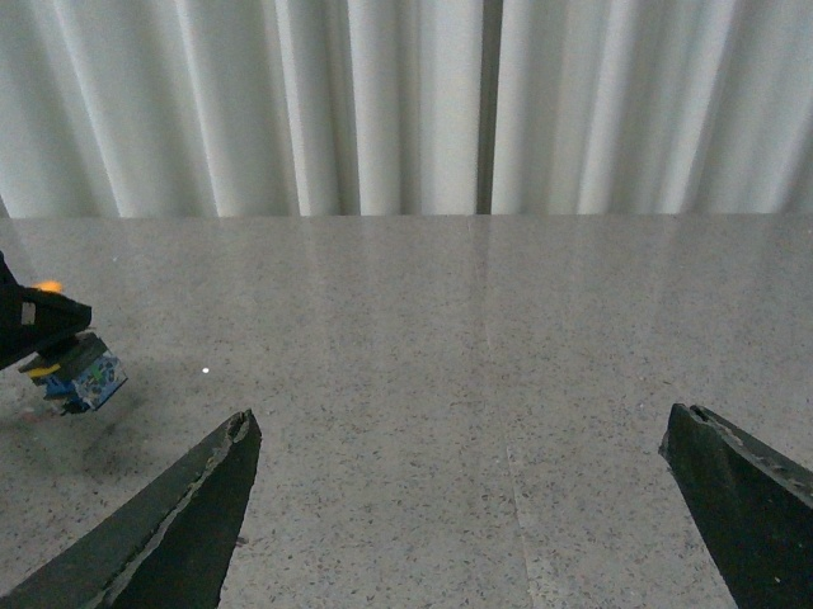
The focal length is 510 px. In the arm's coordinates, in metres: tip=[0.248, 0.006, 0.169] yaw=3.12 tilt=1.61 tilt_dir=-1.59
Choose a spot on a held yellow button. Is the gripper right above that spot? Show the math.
Held yellow button: pixel (79, 376)
Going straight down, the gripper lands: below the image
Offset right in the image ≈ -0.213 m
Offset up in the image ≈ 0.174 m
Image right, in the arm's axes = (cos(yaw), sin(yaw)) = (cos(3.12), sin(3.12)) = (-1.000, 0.022)
Image up, in the arm's axes = (-sin(yaw), cos(yaw)) = (-0.022, -1.000)
Move = offset right * image right + offset up * image up = -0.213 * (-1.000, 0.022) + 0.174 * (-0.022, -1.000) = (0.209, -0.179) m
Goal = tip + move = (0.248, 0.006) + (0.209, -0.179) = (0.457, -0.173) m
Distance to move = sqrt(0.209^2 + (-0.179)^2) = 0.275 m
Lined up (within 0.02 m)? 0.275 >= 0.02, so no
